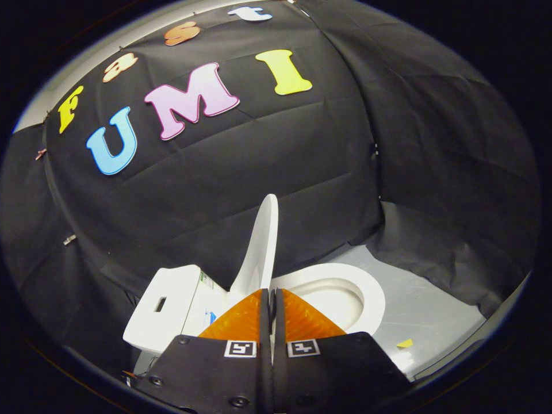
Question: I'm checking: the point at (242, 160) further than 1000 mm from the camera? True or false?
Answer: False.

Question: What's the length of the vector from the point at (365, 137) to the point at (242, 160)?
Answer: It's about 638 mm.

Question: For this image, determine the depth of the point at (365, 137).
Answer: The depth is 817 mm.

